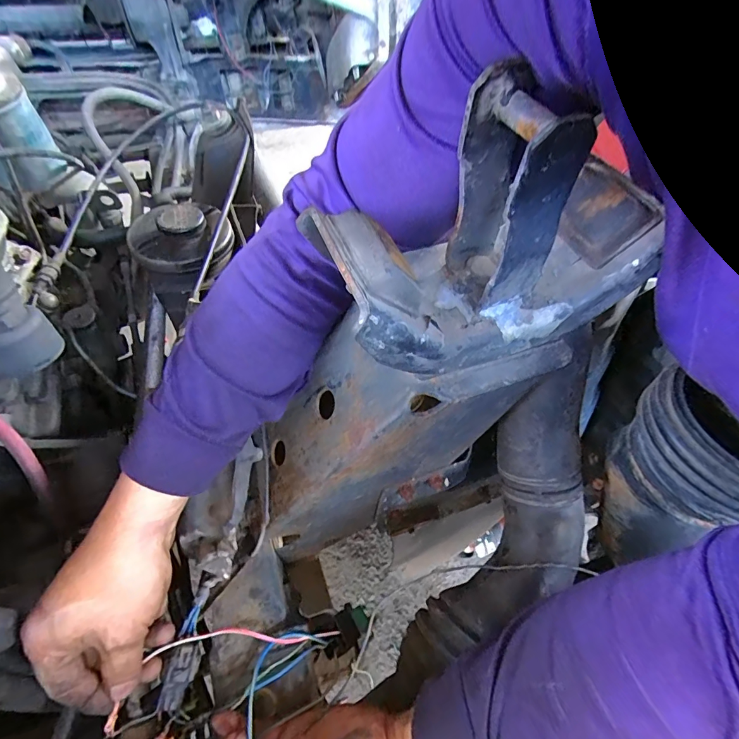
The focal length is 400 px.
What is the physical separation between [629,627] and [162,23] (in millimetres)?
1570

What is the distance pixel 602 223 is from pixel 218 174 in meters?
0.509

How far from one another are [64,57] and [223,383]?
1.017 metres

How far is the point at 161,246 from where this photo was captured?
0.419 metres

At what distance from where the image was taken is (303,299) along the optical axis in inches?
11.56

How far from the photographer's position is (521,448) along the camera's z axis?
37.1cm

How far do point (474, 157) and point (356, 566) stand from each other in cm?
94.7

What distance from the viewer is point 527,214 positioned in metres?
0.201

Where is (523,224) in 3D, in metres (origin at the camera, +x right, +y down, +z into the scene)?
(0.079, -0.075, 0.205)

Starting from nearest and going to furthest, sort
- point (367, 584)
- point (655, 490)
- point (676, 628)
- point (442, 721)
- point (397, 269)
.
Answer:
1. point (397, 269)
2. point (676, 628)
3. point (442, 721)
4. point (655, 490)
5. point (367, 584)

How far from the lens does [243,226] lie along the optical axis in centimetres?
55.2

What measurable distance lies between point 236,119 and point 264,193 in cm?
10.5

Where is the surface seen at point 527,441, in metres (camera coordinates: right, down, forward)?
(0.147, 0.067, 0.368)

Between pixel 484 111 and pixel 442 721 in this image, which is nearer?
pixel 484 111

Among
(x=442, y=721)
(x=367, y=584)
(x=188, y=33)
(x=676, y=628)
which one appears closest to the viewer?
(x=676, y=628)

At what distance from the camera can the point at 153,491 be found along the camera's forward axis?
27.3cm

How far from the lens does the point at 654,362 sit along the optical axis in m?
0.496

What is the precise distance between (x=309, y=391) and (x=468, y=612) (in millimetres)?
249

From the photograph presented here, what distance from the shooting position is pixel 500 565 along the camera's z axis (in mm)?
389

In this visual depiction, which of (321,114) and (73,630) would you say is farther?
(321,114)

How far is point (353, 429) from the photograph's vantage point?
303mm

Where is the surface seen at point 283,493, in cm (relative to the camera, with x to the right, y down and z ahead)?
(-7.7, 11.1, 35.7)

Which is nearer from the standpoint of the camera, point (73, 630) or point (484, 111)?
point (484, 111)
